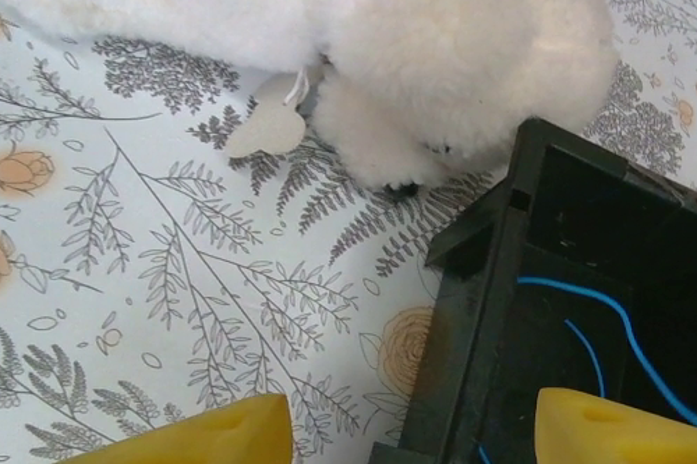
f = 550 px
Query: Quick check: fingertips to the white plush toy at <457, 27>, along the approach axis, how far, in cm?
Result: 9.5 cm
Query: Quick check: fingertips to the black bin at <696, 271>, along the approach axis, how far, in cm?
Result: 13.6 cm
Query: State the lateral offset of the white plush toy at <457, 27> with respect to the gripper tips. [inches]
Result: right by 0.5 in
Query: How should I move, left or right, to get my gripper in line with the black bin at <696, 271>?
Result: right
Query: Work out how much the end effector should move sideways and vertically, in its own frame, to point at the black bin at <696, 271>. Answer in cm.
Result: right by 12.8 cm; down by 5.3 cm
